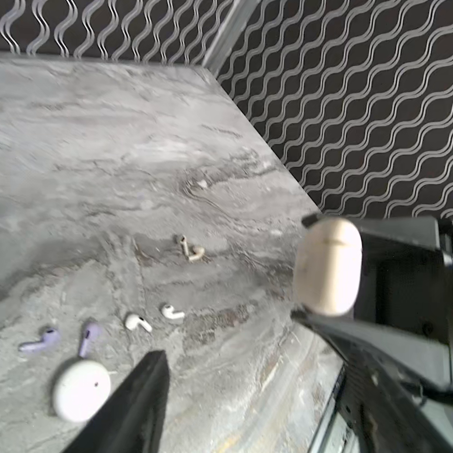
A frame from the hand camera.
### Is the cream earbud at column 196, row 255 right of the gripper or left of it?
left

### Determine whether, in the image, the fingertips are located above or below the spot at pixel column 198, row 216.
below

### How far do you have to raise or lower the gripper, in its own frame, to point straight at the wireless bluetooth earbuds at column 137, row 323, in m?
down 0.210 metres

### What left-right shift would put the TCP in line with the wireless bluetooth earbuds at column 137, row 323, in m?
left 0.146 metres

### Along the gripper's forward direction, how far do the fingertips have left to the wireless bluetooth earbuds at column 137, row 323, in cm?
20.6 centimetres

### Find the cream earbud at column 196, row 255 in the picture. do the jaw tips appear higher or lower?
lower

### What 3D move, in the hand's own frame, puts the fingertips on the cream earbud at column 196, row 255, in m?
left 0.098 metres; down 0.213 metres; forward 0.334 metres

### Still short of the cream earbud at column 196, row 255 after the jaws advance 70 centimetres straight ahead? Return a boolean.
false

